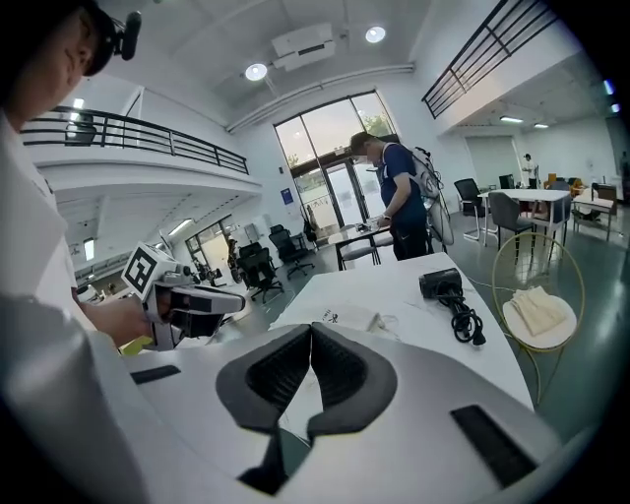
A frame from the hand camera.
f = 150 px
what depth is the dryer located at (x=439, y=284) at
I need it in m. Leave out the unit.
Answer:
0.337
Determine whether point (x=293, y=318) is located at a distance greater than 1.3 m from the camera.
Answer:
no
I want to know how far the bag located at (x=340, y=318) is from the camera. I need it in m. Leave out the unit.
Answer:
0.450
